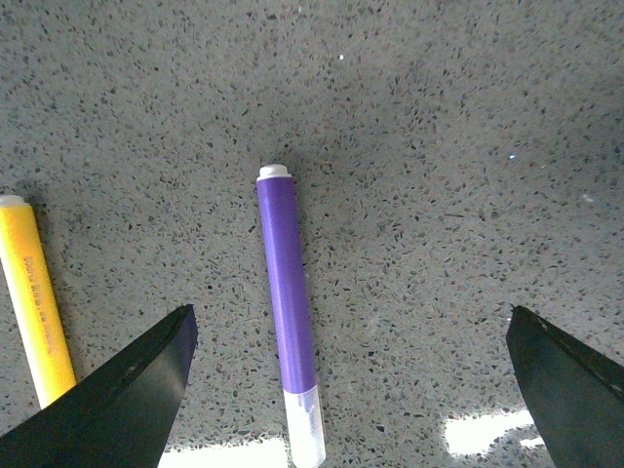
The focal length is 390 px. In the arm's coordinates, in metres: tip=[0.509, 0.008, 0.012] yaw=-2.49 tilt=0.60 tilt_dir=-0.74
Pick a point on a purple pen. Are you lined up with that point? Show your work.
Purple pen: pixel (287, 307)
Spot straight below the gripper: (349, 298)
Gap right in the image: about -0.026 m
Gap up in the image: about -0.003 m
Image right, in the arm's axes = (cos(yaw), sin(yaw)) = (cos(-2.49), sin(-2.49)) = (-0.795, -0.606)
Image up, in the arm's axes = (-sin(yaw), cos(yaw)) = (0.606, -0.795)
Move = gap right * image right + gap up * image up = -0.026 * (-0.795, -0.606) + (-0.003) * (0.606, -0.795) = (0.019, 0.018) m
Goal = tip + move = (0.509, 0.008) + (0.019, 0.018) = (0.528, 0.026) m
Length of the move = sqrt(0.019^2 + 0.018^2) = 0.026 m
Lined up (within 0.02 m)? 0.026 >= 0.02, so no
